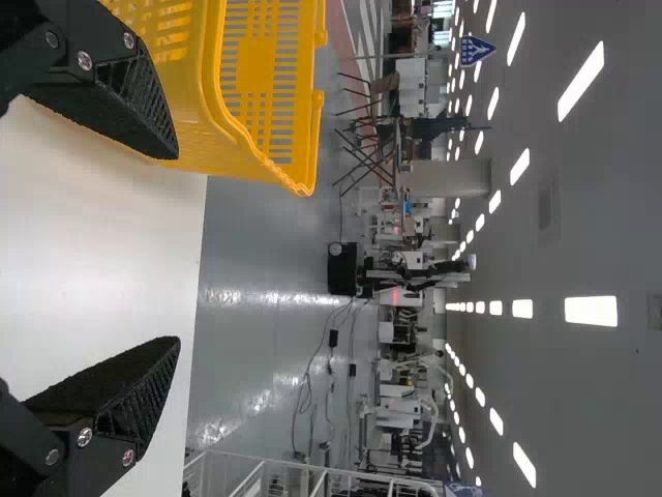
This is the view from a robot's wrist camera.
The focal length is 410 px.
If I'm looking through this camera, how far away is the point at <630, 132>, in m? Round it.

3.4

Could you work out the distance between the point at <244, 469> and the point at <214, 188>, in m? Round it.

1.7

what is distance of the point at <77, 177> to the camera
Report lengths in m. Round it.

0.4

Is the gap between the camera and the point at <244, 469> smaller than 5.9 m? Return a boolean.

true

